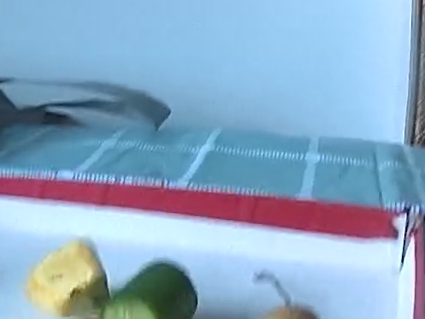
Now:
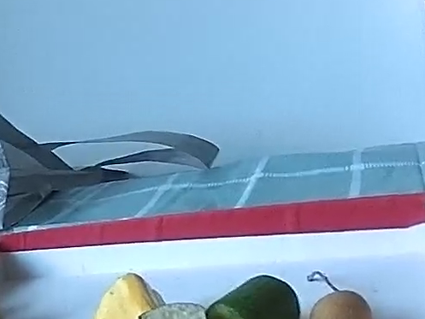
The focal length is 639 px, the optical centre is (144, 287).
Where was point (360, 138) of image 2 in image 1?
[317, 125]
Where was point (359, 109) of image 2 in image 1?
[319, 94]
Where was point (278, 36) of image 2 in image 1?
[251, 6]
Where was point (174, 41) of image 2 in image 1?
out of view
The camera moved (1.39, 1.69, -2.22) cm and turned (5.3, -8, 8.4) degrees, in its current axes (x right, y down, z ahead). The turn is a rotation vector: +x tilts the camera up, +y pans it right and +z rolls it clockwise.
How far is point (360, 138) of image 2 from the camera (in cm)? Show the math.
In image 1: (317, 125)
Lens distortion: too large to triangulate
Estimated depth ≈ 71.8 cm
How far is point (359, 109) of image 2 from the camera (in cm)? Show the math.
In image 1: (319, 94)
Lens distortion: too large to triangulate
Estimated depth ≈ 70.4 cm
